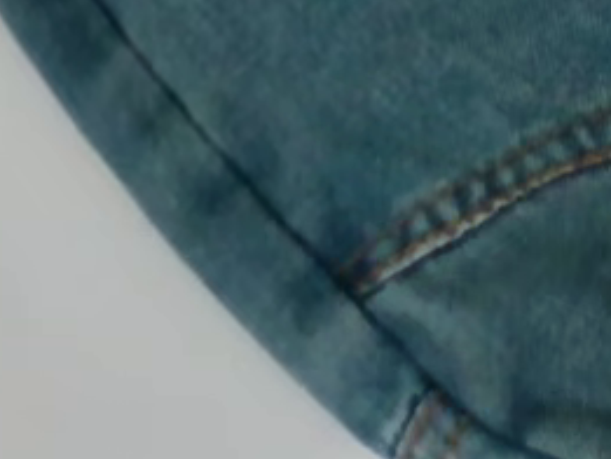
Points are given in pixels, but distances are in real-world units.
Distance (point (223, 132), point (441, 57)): 1.8 inches
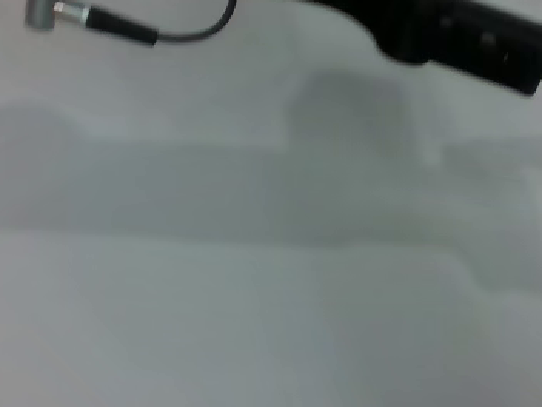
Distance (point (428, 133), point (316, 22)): 3.9 inches
